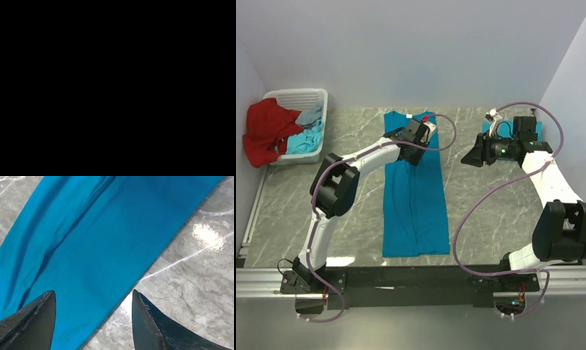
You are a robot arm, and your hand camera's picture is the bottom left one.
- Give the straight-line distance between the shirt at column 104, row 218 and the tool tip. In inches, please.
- Approx. 9.0 in
